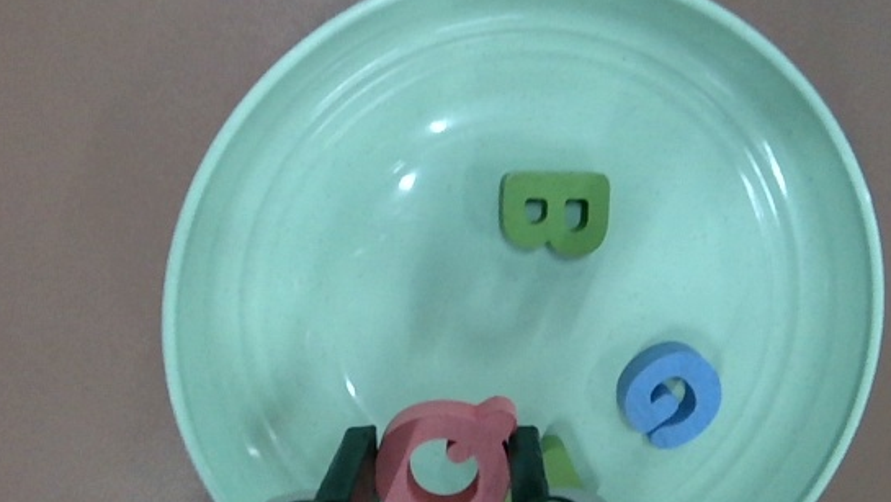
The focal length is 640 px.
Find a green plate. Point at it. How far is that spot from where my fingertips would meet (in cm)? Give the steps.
Where the fingertips would meet: pixel (441, 460), depth ≈ 16.4 cm
Green plate: pixel (350, 285), depth ≈ 18.8 cm
Forward = object depth - fingertip depth = 18.8 - 16.4 = 2.4 cm
Right of the fingertips ≈ -2.8 cm
Down from the fingertips ≈ -4.3 cm
Distance = sqrt(forward^2 + right^2 + down^2) = sqrt(2.4^2 + (-2.8)^2 + (-4.3)^2) = 5.7 cm
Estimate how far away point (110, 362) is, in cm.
19.0
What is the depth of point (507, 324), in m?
0.195
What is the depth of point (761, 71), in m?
0.167
